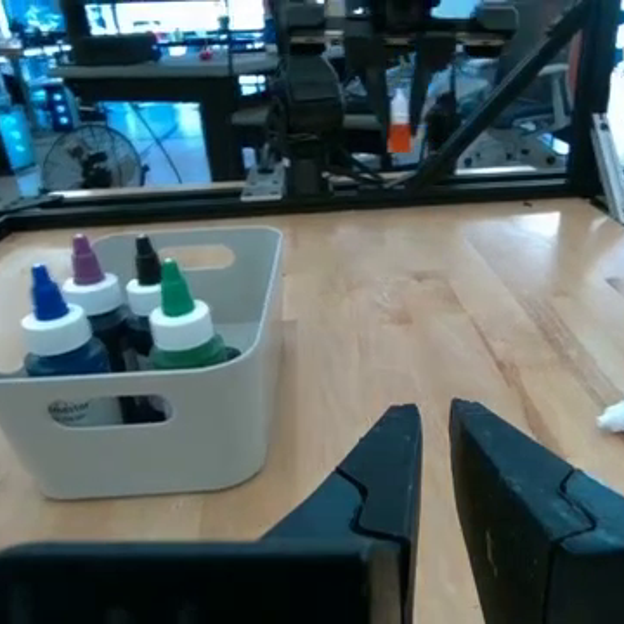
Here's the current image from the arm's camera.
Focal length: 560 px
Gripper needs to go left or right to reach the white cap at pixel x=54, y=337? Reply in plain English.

Going by the photo, left.

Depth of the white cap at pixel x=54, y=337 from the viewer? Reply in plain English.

Somewhere near 25.3 centimetres.

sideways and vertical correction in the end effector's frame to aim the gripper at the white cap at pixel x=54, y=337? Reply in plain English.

Move 15.7 centimetres left and 3.9 centimetres down.

